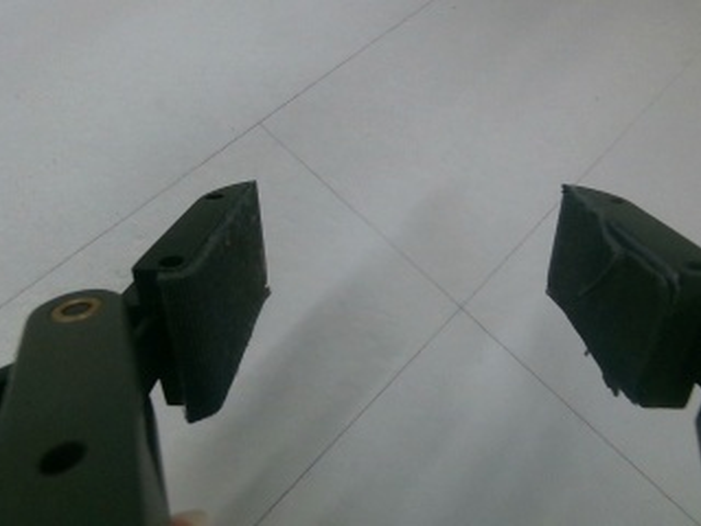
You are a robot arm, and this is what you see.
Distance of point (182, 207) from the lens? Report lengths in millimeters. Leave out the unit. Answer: 150
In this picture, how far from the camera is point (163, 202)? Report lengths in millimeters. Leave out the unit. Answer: 150
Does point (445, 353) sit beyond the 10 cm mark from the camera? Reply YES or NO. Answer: YES.
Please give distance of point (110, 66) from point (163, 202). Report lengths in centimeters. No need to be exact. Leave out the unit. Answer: 6
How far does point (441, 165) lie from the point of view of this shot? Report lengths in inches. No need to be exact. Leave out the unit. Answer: 6
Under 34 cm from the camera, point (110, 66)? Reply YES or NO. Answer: YES.
